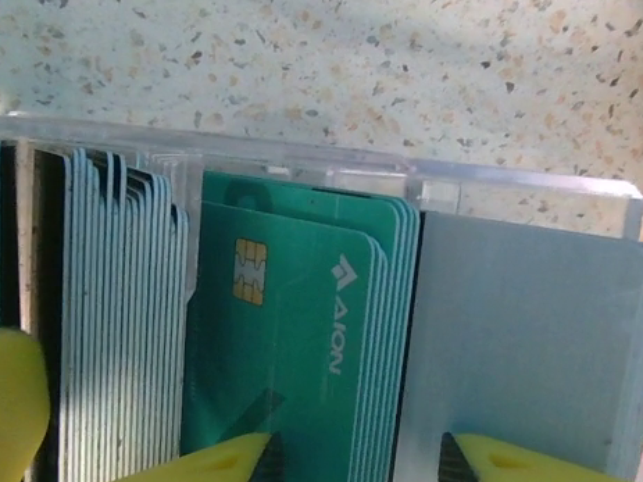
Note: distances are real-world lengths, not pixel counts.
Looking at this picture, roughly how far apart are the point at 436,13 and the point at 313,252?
0.272 feet

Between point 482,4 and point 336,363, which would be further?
point 482,4

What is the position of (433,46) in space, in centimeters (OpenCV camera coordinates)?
(2.8, -4.8, 13.5)

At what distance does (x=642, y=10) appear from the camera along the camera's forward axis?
13.8 centimetres

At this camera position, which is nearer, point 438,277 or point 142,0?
point 438,277

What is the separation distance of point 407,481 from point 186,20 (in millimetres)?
110

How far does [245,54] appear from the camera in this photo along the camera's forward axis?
0.431 feet

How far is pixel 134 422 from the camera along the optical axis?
82 mm

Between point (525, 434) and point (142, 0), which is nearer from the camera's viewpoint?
point (525, 434)

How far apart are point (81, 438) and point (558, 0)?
14.3 cm

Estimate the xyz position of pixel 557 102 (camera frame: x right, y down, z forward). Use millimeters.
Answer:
(62, -36, 140)

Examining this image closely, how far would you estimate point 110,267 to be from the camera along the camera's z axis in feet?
0.261

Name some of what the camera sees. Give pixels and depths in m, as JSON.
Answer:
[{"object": "teal credit cards", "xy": [310, 336], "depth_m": 0.084}]

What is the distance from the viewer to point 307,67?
0.437 ft

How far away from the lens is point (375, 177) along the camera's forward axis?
0.137 metres

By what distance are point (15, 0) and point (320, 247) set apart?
9.7cm

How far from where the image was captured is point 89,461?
8.1 centimetres

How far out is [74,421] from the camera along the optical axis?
80 mm
